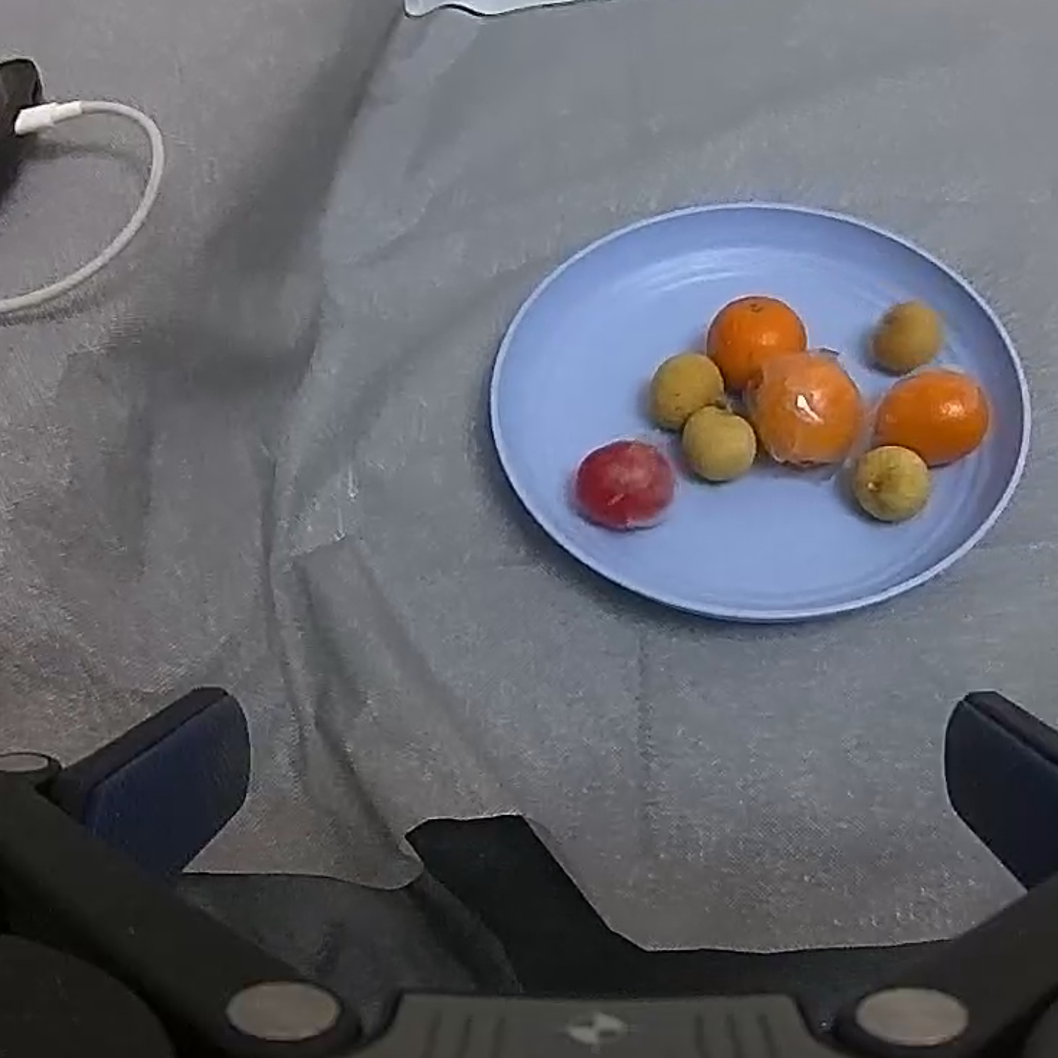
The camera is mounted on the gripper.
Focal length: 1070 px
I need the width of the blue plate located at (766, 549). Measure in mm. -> About 198 mm, judging by the image.
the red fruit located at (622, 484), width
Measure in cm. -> Somewhere near 3.4 cm.
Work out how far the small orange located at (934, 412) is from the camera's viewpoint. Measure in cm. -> The depth is 36.9 cm.
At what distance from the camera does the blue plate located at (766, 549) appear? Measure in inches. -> Somewhere near 14.5 in.
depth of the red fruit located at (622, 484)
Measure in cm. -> Maybe 36.4 cm.
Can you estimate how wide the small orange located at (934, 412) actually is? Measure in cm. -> Probably around 4.0 cm.
